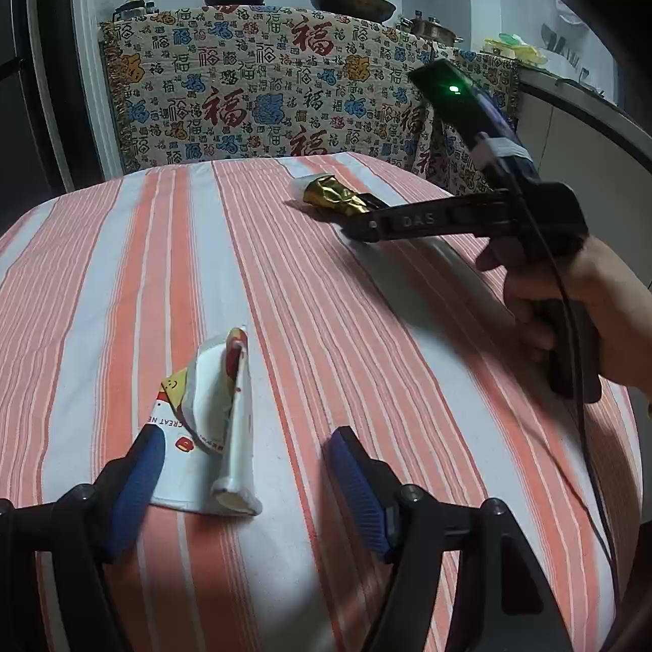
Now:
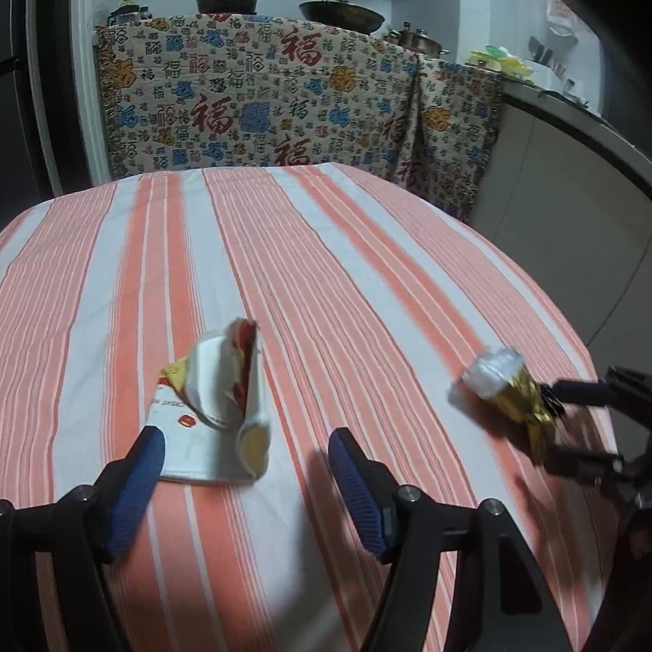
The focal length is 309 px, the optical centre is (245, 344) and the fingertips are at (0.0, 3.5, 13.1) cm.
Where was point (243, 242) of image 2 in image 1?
[252, 238]
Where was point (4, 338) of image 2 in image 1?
[0, 345]
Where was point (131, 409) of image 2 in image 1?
[124, 424]
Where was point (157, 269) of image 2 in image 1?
[159, 269]
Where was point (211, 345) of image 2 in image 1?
[212, 354]
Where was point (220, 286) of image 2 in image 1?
[224, 286]
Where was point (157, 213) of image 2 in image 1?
[162, 209]
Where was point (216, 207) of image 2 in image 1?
[225, 201]
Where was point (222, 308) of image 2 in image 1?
[225, 310]
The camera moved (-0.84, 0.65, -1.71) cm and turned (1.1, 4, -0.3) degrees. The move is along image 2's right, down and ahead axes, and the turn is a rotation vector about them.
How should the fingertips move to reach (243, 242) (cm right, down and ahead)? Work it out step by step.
Same point in image 1: (252, 238)
Lens distortion: small
With the camera's turn undone = (252, 238) rotated by (-1.1, -4, 0.3) degrees = (231, 244)
Parallax in x = 231 - 243 = -12 px
Pixels from centre = 231 - 245 = -14 px
Depth = (focal length × move right - pixels from centre × move ahead) / parallax = (309 × (-0.84) - (-14) × (-1.71)) / (-12) = (-259.56 - 23.94) / (-12) = -283.5 / (-12) = 23.6 cm
Right of the camera ≈ -0.2 cm
Down from the camera ≈ -8.1 cm
From the fingertips = (right, down, depth) - fingertips = (-0.2, -8.1, 23.6) - (0.0, 3.5, 13.1) = (-0.2, -11.6, 10.5) cm
Between the fingers? no
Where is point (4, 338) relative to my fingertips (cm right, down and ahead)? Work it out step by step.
Same point in image 1: (0, 345)
Lens distortion: too large to triangulate
Depth by eye ≈ 16.1 cm
Right of the camera ≈ -16.2 cm
Down from the camera ≈ -0.4 cm
From the fingertips = (right, down, depth) - fingertips = (-16.2, -0.4, 16.1) - (0.0, 3.5, 13.1) = (-16.2, -3.9, 3.0) cm
Between the fingers? no
